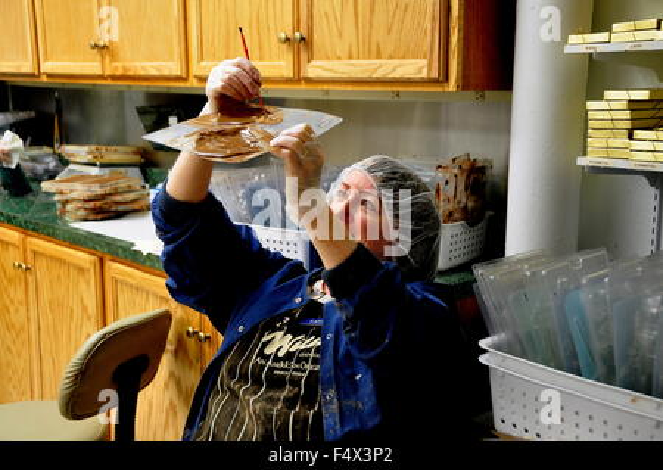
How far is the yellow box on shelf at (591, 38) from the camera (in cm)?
132.2
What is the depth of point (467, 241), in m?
1.79
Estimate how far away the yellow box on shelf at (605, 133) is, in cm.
133.7
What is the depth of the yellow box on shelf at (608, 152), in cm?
133.7
